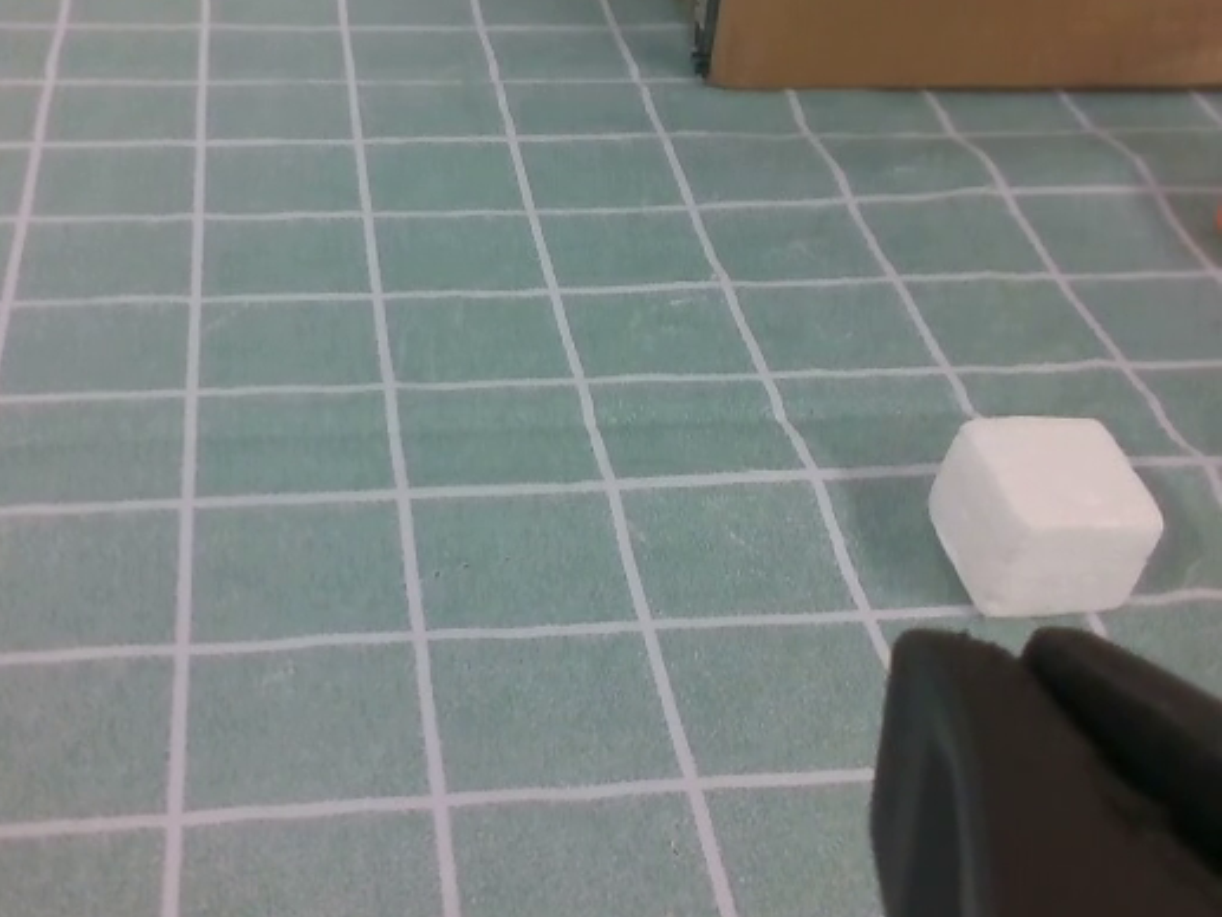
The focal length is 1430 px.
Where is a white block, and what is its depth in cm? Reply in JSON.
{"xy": [1045, 516], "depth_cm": 28.9}
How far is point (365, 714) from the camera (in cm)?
27.9
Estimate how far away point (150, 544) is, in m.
0.31
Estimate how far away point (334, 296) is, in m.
0.38
